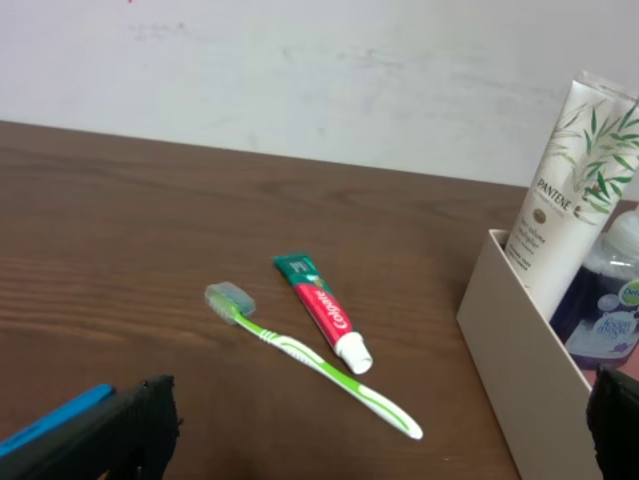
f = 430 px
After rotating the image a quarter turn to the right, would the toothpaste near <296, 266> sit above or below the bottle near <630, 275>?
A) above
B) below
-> A)
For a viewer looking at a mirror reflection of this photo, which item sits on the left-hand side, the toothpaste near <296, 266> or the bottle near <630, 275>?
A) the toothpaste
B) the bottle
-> B)
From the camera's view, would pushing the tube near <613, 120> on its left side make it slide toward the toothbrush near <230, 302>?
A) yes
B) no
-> B)
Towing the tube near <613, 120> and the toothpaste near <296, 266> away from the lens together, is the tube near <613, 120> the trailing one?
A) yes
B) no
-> A)
